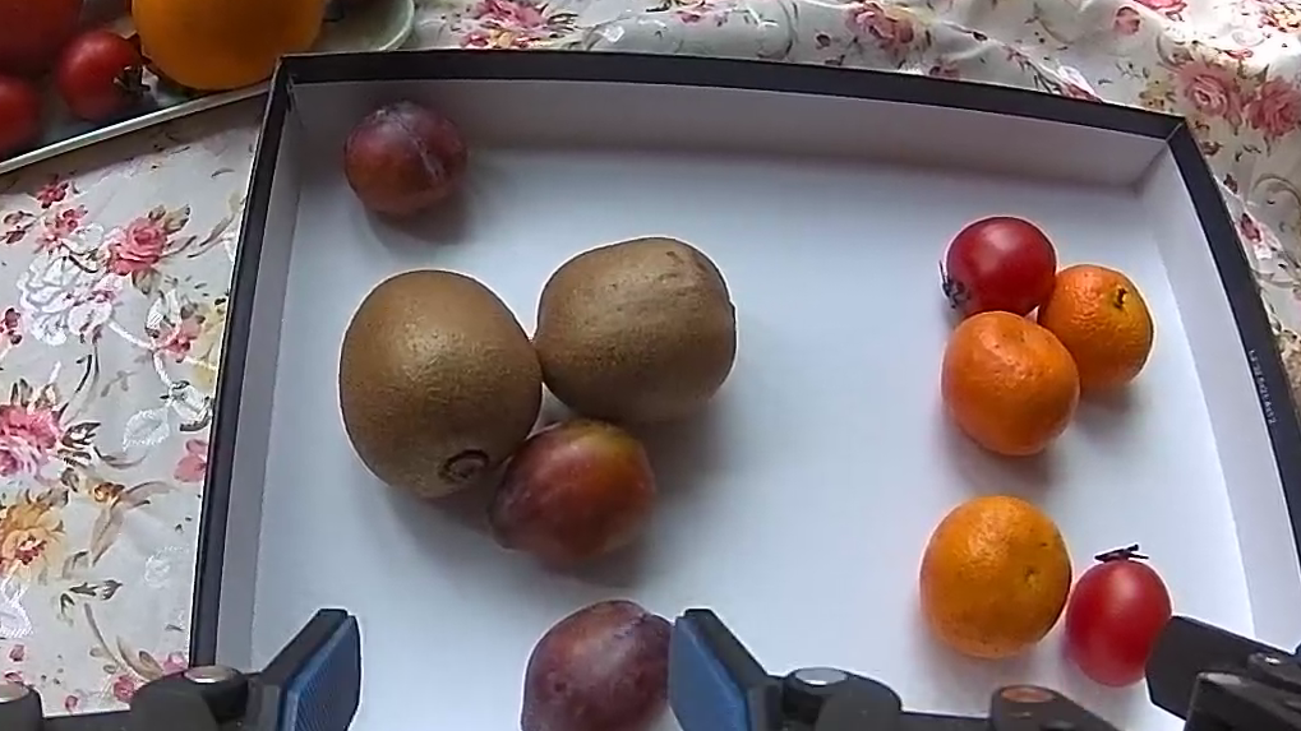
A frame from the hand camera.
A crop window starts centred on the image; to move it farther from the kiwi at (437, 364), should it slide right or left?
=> right
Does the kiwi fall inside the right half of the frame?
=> no
